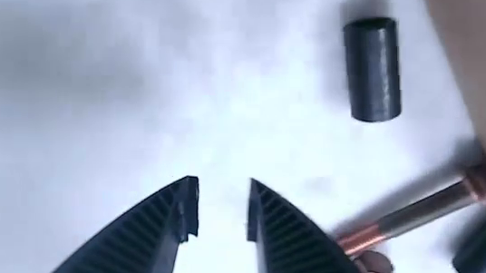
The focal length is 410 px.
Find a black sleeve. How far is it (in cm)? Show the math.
Location: (371, 68)
Edge pixels: (369, 18), (376, 121)
Apparent size = √((376 − 369)² + (121 − 18)²) = 103 px
Physical size ≈ 3.6 cm
Distance from the camera = focal length × physical size ÷ apparent size = 410 × 3.6 ÷ 103 = 14.3 cm
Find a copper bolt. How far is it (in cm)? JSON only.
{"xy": [412, 218], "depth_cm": 17.3}
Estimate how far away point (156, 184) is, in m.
0.18
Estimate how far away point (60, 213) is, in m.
0.18
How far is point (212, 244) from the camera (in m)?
0.19
